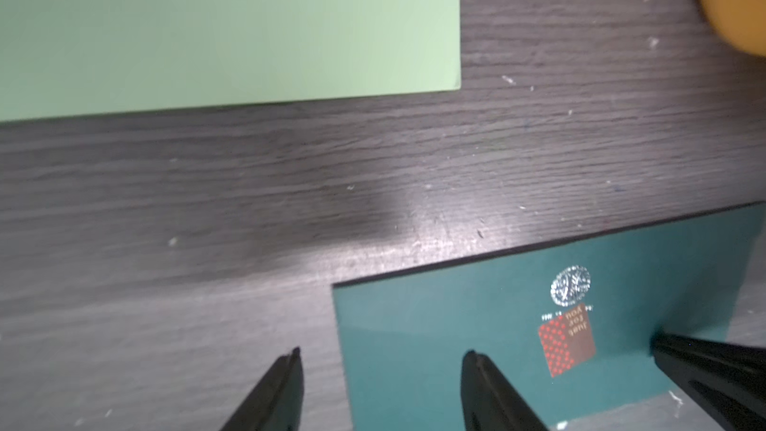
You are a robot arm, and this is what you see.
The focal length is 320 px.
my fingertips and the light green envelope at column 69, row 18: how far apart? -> 12.7 cm
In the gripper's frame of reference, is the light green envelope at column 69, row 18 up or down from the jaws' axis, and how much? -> 8.9 cm up
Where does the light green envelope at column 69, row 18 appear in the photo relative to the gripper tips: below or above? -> above
